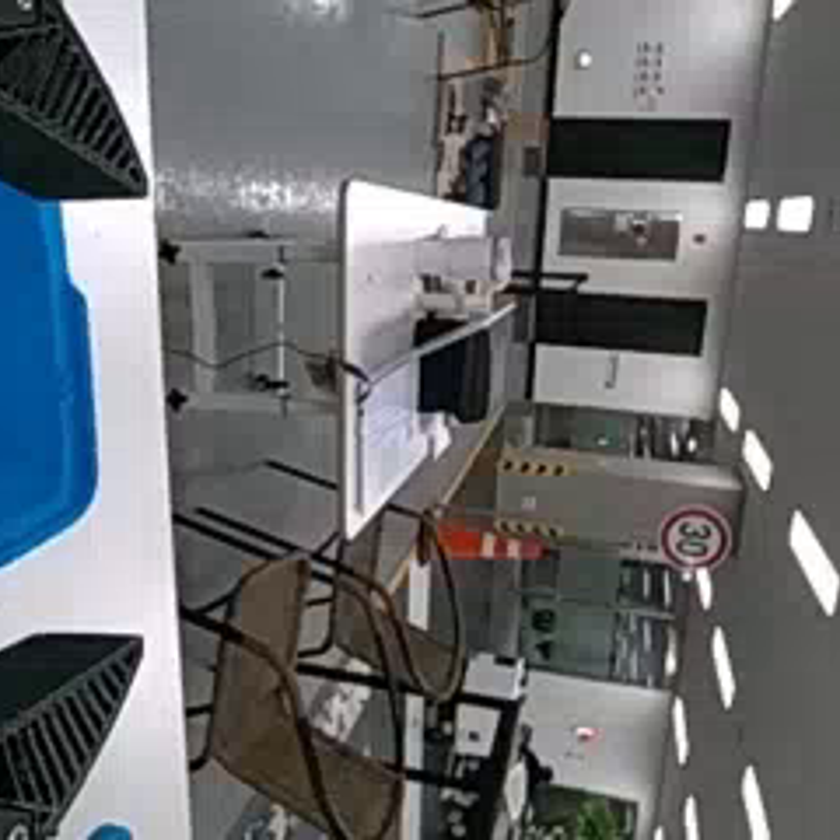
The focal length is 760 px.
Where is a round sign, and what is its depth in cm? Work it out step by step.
Location: (694, 533)
Endpoints: (663, 539), (729, 539)
Size in pixels = 729 - 663 = 66 px
Actual size ≈ 42.2 cm
Distance = focal length * actual size / size in pixels = 760 * 42.2 / 66 = 485.9 cm
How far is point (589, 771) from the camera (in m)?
10.194
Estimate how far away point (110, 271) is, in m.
0.529
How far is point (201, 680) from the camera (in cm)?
231.0
